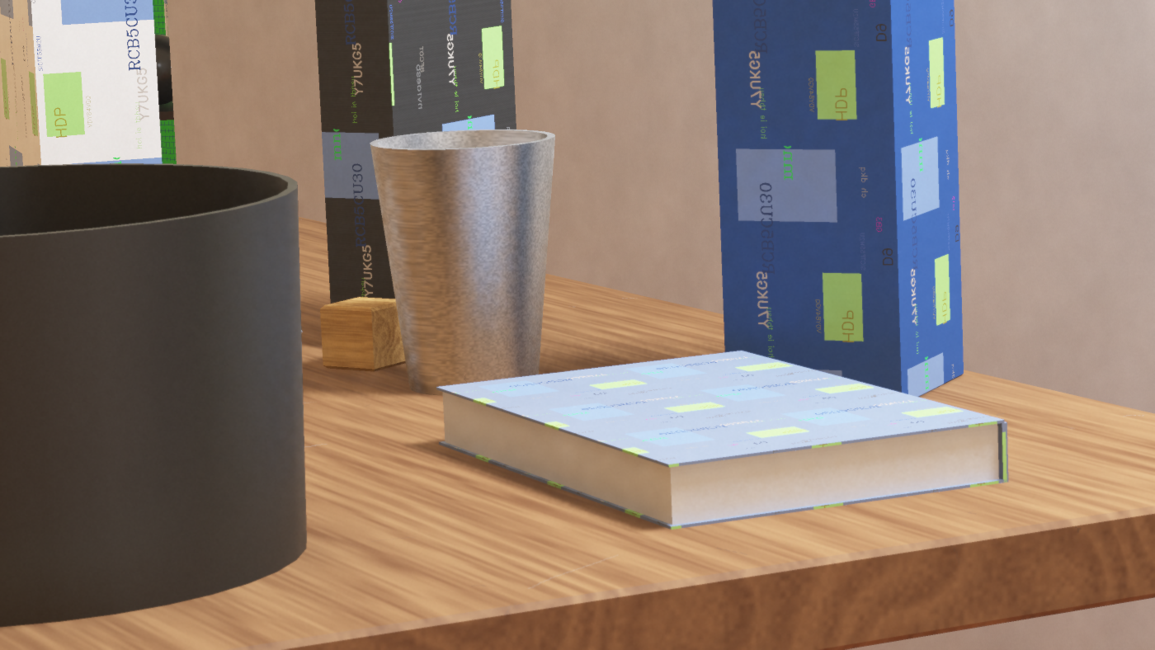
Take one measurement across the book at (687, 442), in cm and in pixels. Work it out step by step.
Actual size ≈ 16.7 cm
Edge pixels: (495, 465), (965, 409)
Size in the image = √((965 − 495)² + (465 − 409)²) = 473 px
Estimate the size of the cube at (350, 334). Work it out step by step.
Actual size ≈ 3.2 cm
Edge pixels: (322, 336), (400, 332)
Size in the image = √((400 − 322)² + (336 − 332)²) = 78 px
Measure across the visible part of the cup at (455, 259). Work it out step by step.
Actual size ≈ 6.2 cm
Edge pixels: (391, 270), (547, 245)
Size in the image = √((547 − 391)² + (270 − 245)²) = 158 px
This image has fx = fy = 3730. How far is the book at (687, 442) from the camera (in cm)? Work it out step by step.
Distance = focal length × actual size ÷ size in the image = 3730 × 16.7 ÷ 473 = 131.7 cm
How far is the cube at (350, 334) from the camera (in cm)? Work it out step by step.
Distance = focal length × actual size ÷ size in the image = 3730 × 3.2 ÷ 78 = 153.0 cm
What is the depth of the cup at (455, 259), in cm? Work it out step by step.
Distance = focal length × actual size ÷ size in the image = 3730 × 6.2 ÷ 158 = 146.4 cm
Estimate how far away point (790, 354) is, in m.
1.41
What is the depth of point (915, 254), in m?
1.40
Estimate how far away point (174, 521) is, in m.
1.11
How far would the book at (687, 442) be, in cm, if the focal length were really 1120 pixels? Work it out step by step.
Distance = focal length × actual size ÷ size in the image = 1120 × 16.7 ÷ 473 = 39.5 cm
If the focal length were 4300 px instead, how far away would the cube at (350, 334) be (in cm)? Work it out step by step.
Distance = focal length × actual size ÷ size in the image = 4300 × 3.2 ÷ 78 = 176.4 cm
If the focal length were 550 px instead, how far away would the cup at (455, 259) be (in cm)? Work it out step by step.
Distance = focal length × actual size ÷ size in the image = 550 × 6.2 ÷ 158 = 21.6 cm
